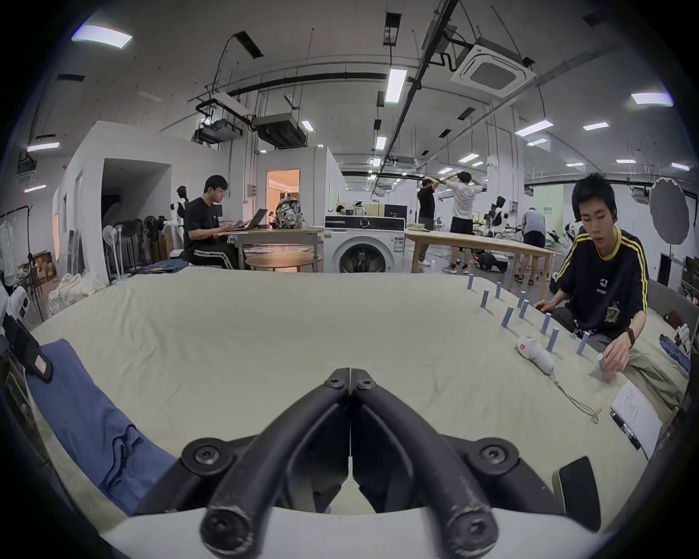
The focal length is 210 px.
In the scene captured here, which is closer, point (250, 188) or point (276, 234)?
point (276, 234)

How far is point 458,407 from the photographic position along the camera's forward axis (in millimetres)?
267

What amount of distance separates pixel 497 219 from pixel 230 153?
7.257 m

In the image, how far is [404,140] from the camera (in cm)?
660.2

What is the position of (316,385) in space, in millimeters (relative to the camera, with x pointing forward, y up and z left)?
(327, -184, 57)

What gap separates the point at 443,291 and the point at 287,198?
1.489 m

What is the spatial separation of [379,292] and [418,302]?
155mm

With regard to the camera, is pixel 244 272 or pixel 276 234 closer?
pixel 244 272

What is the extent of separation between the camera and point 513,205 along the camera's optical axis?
4699 mm

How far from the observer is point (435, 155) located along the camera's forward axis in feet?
21.807

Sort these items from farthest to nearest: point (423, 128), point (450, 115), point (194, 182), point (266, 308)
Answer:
1. point (423, 128)
2. point (450, 115)
3. point (194, 182)
4. point (266, 308)

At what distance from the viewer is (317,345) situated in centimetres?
44.4

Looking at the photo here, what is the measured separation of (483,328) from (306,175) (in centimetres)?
657.0

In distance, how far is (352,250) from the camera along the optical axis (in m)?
1.573

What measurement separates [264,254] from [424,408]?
2035 mm

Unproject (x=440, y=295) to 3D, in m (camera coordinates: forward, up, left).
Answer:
(0.741, -0.061, -0.349)

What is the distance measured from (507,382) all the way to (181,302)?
0.955 meters

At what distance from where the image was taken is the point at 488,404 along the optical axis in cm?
25.9

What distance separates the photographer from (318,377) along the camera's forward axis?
348mm

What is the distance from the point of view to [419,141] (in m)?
6.543

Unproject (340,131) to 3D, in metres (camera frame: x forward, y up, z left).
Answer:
(6.247, 5.371, 0.317)

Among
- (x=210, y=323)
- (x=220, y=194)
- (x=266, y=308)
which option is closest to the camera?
(x=210, y=323)

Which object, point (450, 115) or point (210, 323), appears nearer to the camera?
point (210, 323)
